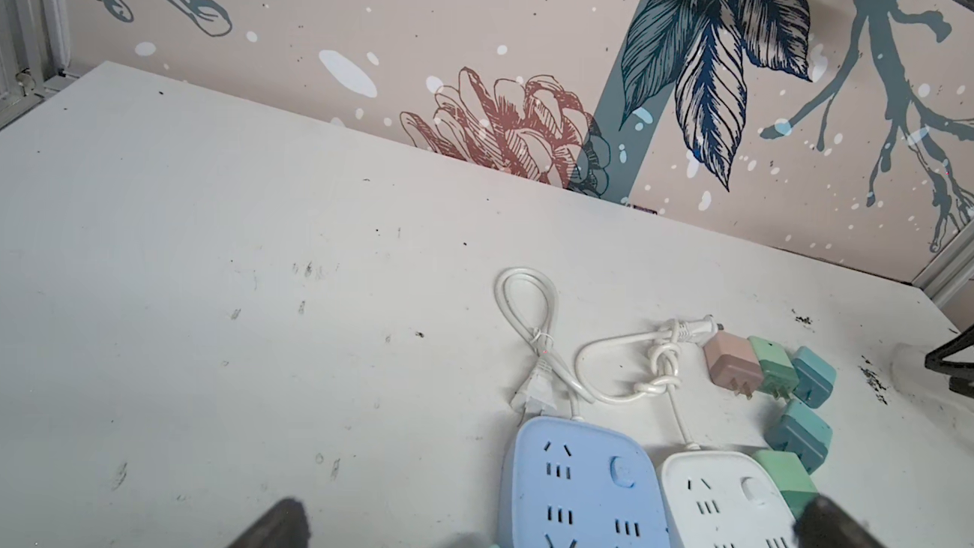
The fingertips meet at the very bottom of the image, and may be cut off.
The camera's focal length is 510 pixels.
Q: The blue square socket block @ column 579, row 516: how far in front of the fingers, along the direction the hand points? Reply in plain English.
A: 5.0 inches ahead.
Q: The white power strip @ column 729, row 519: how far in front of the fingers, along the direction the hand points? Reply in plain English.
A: Something like 5.9 inches.
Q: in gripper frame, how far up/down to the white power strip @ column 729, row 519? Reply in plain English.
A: It's 8.3 inches down.
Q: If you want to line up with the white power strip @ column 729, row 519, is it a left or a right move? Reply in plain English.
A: Right, as far as I can tell.
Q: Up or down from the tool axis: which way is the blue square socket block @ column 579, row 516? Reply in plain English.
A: It's down in the gripper's frame.
